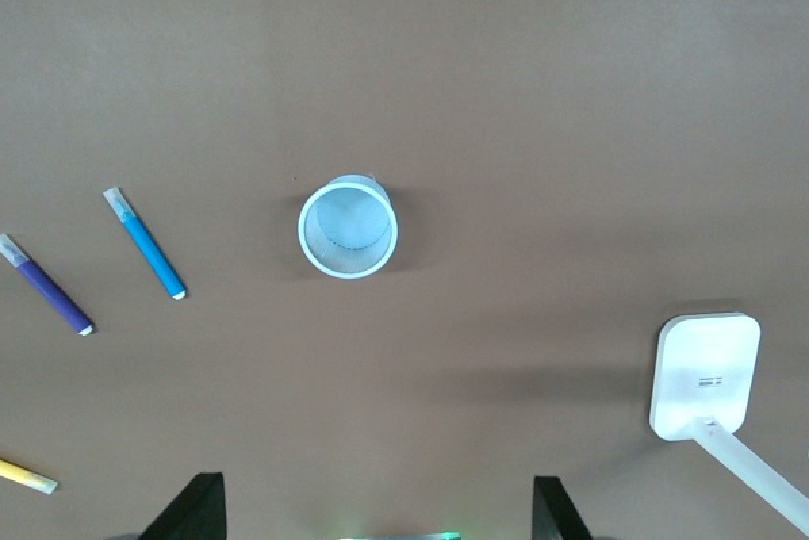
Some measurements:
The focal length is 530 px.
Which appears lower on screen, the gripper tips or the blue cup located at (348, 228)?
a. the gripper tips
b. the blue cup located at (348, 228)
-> a
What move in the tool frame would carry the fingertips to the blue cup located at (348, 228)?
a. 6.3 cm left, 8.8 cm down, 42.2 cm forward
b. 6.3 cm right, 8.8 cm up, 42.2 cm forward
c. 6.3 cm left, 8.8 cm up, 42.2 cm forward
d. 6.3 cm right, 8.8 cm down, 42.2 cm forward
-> c
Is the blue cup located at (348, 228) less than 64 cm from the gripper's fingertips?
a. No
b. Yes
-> b
